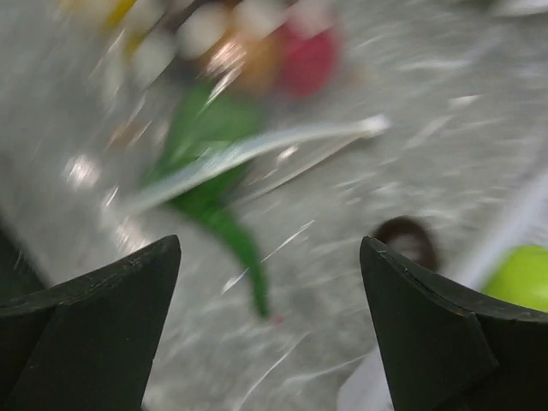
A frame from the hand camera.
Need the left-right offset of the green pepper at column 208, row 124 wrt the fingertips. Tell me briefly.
Looks like 1.9 inches to the left.
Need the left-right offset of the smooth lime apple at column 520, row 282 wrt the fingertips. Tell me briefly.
Looks like 7.7 inches to the right.
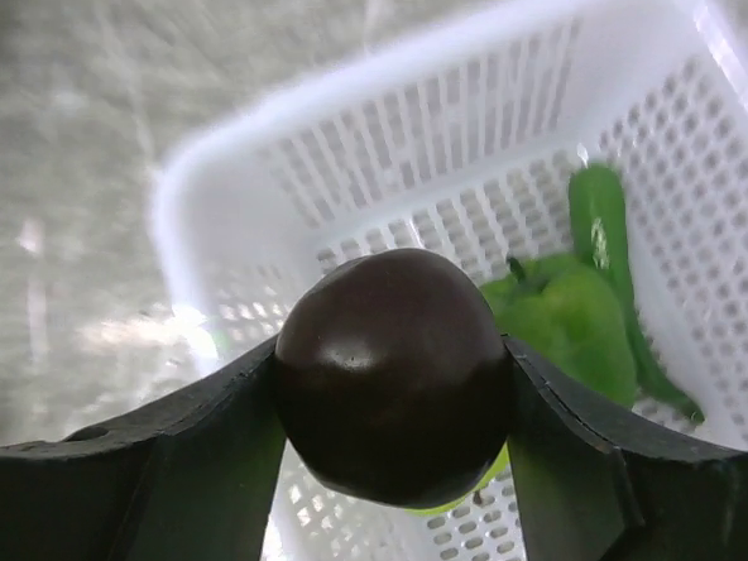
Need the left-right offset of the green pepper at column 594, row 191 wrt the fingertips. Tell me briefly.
Looks like 4.2 inches to the right.
